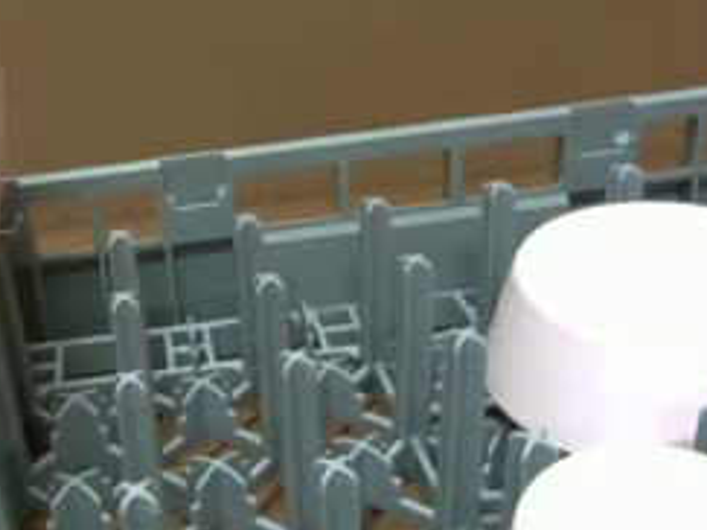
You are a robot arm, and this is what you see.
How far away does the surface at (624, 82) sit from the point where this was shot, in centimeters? ~65.2 cm.
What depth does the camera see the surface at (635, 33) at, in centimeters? ~63.9 cm.
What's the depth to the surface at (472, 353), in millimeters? ~316 mm.
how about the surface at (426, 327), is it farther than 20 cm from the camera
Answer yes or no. Yes.
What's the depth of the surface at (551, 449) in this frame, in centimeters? ~32.3 cm.
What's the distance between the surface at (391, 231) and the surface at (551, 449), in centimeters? ~12.7 cm.
